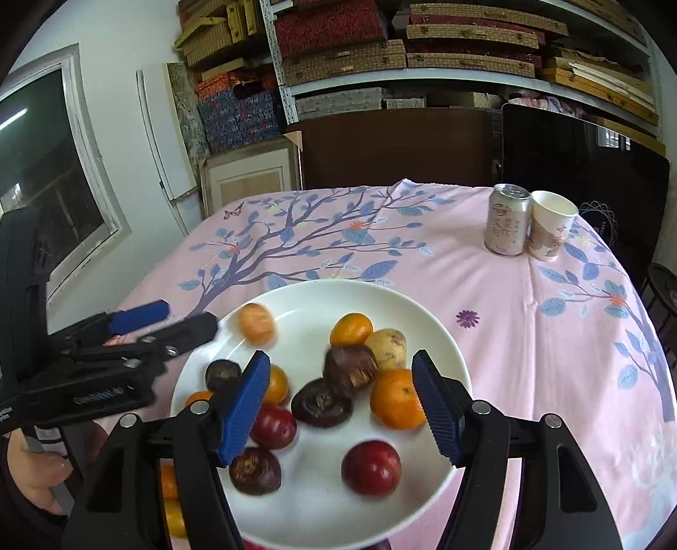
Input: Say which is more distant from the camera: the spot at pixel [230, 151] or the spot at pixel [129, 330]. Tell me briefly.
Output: The spot at pixel [230, 151] lies farther out.
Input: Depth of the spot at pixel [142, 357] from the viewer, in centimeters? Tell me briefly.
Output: The depth is 9.6cm.
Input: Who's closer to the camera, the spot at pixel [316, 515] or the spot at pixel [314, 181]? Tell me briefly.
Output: The spot at pixel [316, 515].
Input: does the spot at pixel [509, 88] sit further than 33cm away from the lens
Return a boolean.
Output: True
